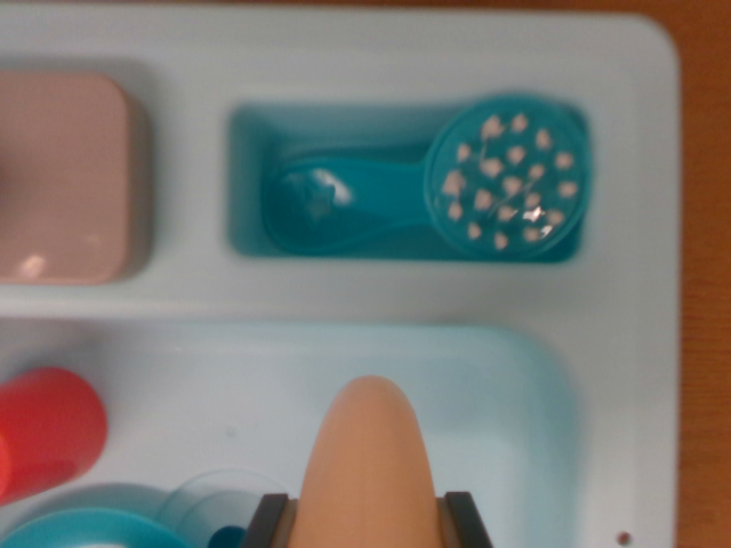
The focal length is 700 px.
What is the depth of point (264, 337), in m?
0.240
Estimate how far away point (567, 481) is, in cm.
18.9
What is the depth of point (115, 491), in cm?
24.2
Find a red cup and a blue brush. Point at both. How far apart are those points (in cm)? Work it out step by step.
Red cup: pixel (51, 411), depth ≈ 21.5 cm
Blue brush: pixel (498, 183), depth ≈ 16.8 cm
Offset in the image plane ≈ 14.3 cm
Depth offset = 21.5 − 16.8 = 4.7 cm
Straight-line distance = √(offset in the image plane² + depth offset²) = √(14.3² + 4.7²) = 15.1 cm
